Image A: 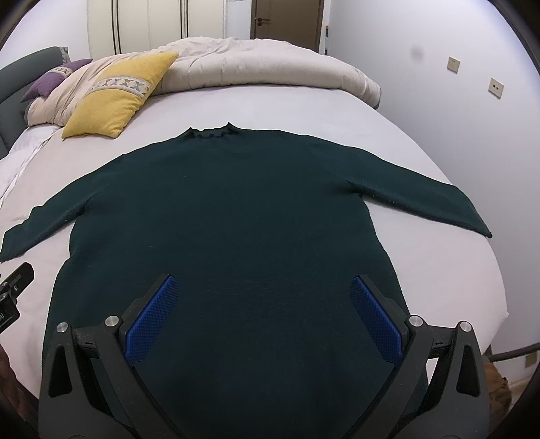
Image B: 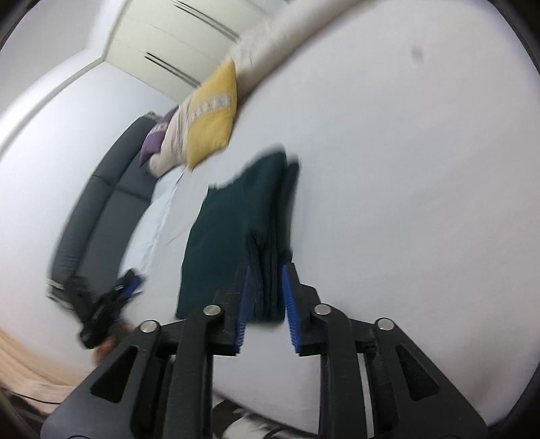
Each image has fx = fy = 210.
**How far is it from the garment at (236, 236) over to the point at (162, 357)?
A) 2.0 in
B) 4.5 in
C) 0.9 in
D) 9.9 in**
D

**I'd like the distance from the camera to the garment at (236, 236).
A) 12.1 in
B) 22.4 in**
A

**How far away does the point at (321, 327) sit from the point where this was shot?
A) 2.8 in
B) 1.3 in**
A

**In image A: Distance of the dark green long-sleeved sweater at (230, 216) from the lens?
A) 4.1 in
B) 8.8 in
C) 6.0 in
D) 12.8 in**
D

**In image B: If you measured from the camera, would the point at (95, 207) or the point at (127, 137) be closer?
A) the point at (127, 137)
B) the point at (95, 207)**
B

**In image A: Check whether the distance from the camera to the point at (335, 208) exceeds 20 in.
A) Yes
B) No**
B

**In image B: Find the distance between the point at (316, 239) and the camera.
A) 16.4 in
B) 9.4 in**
B

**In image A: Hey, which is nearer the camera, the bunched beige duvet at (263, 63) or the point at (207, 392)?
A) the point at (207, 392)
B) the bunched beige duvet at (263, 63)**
A

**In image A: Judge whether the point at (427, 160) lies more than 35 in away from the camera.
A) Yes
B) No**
B

